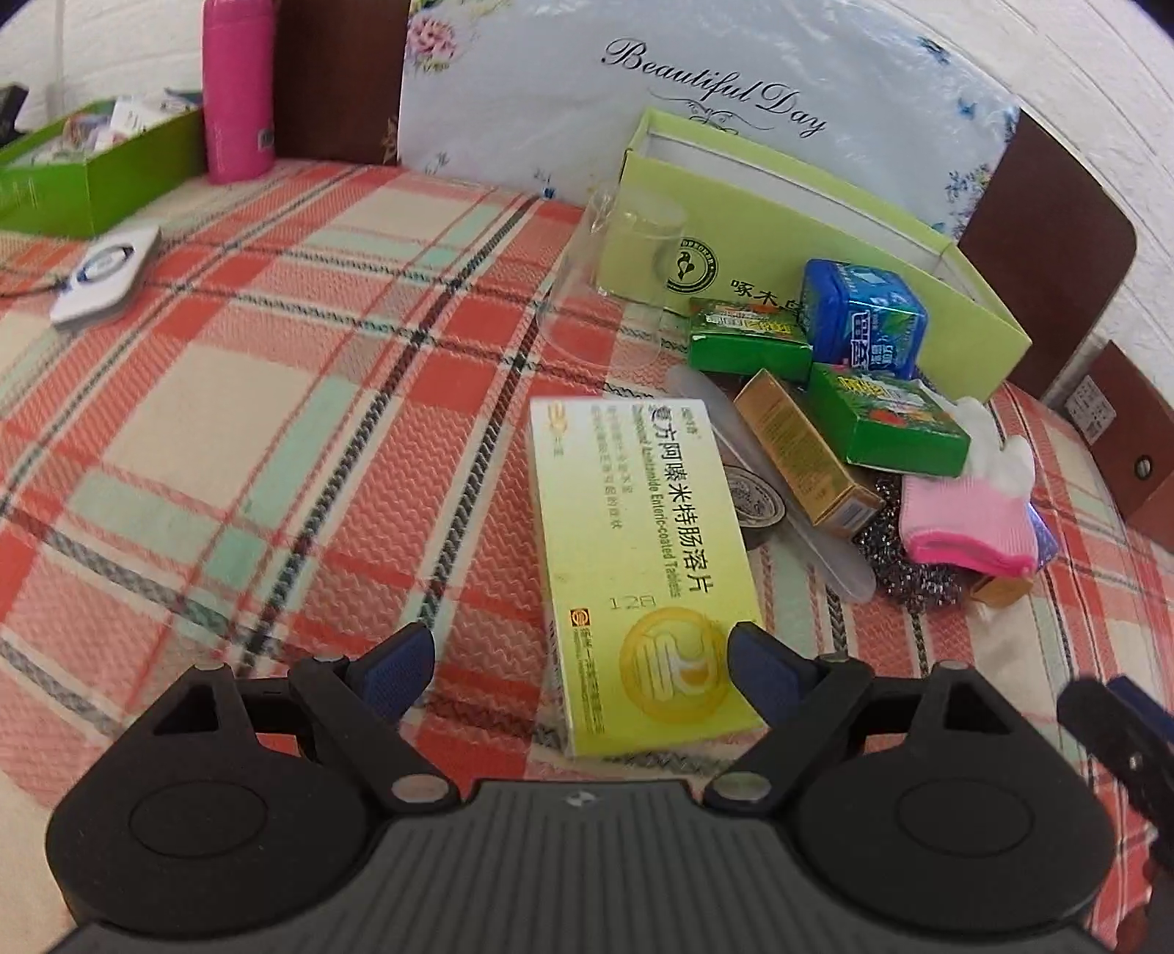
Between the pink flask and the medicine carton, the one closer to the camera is the medicine carton.
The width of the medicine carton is 6 cm.
